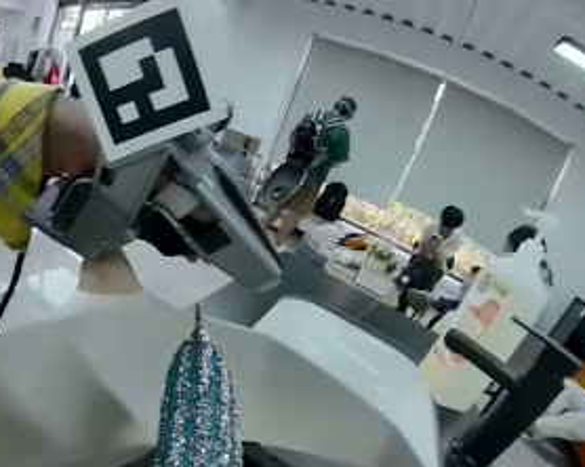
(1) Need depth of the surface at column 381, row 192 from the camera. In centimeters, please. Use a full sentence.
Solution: In this image, the depth of the surface at column 381, row 192 is roughly 394 cm.
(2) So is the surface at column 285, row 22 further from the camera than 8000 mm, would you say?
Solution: nope
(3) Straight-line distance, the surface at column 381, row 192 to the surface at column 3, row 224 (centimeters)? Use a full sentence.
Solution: Measured in 3D, the distance from the surface at column 381, row 192 to the surface at column 3, row 224 is 400 cm.
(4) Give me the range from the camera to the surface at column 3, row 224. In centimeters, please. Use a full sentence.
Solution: The range from the camera to the surface at column 3, row 224 is 18 cm.
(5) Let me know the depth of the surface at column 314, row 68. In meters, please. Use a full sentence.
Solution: From the lens, the surface at column 314, row 68 is about 3.90 m away.
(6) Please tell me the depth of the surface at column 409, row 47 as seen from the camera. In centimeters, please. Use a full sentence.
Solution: The z-distance from the camera to the surface at column 409, row 47 is 349 cm.
